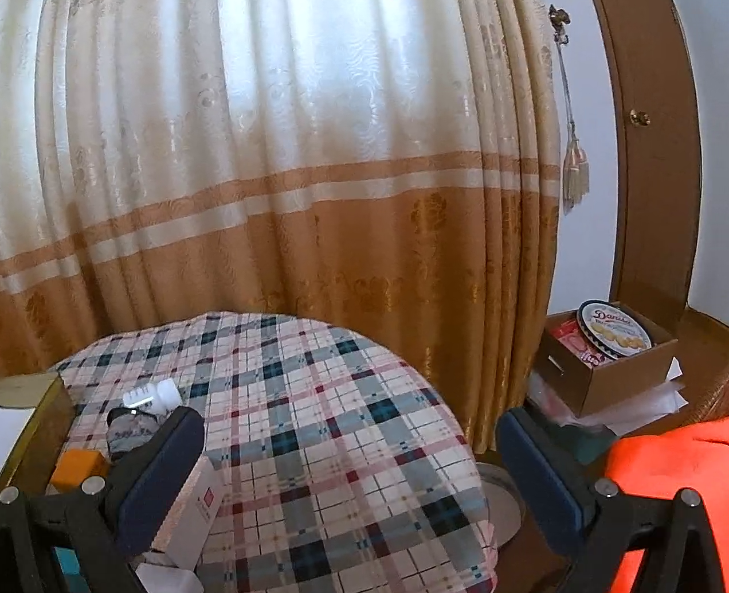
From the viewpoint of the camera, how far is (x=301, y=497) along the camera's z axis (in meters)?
0.20

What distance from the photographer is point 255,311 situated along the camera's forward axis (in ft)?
1.72

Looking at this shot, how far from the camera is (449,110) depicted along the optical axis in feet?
1.84

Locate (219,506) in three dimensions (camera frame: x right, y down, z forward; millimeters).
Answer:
(-98, 143, 194)

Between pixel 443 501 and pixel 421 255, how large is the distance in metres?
0.57

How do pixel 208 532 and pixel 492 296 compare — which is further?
pixel 492 296

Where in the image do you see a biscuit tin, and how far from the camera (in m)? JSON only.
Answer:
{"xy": [612, 333], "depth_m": 0.768}

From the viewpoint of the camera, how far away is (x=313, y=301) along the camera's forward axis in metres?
0.59

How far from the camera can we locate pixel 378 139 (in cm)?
56.3

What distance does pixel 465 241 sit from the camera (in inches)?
25.08

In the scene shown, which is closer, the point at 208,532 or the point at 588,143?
the point at 208,532

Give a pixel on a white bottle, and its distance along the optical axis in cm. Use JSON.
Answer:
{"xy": [152, 394], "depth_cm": 27.3}

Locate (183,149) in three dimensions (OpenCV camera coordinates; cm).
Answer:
(-26.9, -22.3, 44.7)

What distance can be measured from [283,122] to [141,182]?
9.25 inches

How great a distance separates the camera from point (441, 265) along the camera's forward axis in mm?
715

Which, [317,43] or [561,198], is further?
[561,198]

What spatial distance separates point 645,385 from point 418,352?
641mm

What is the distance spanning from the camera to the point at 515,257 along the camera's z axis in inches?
25.95

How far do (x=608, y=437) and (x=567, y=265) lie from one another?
50.9cm
